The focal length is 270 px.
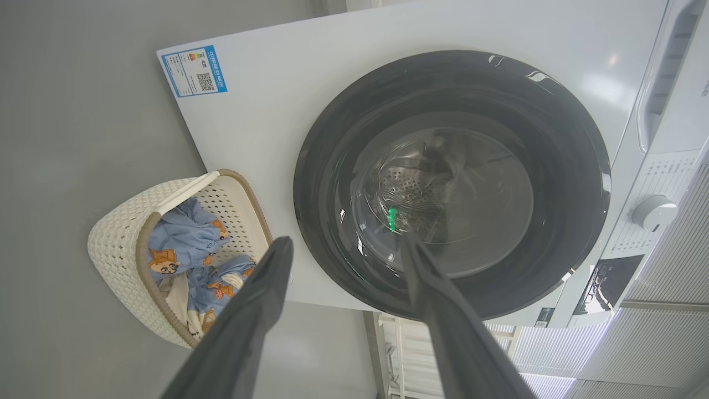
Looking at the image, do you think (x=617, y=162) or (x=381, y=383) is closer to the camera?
(x=617, y=162)

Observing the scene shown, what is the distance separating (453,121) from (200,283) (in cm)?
49.6

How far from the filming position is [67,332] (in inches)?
13.17

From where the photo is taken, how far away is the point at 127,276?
13.11 inches

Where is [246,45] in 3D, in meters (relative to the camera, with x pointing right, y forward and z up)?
(-0.155, 0.388, 0.214)

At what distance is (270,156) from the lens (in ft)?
1.573

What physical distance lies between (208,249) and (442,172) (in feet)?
1.369

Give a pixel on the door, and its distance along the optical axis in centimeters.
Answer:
(327, 167), 43.3 centimeters

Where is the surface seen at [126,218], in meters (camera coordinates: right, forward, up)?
(-0.303, 0.355, -0.034)

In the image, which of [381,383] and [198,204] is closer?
[198,204]

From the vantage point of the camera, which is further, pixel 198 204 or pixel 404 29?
pixel 198 204

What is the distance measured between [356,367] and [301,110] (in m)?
1.679

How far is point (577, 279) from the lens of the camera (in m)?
0.471

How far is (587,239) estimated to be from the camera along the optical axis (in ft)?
1.308

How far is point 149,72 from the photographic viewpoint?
0.447 metres

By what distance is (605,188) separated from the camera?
353 mm

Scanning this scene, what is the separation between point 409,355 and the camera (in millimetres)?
1967

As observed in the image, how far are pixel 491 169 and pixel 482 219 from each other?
100 mm
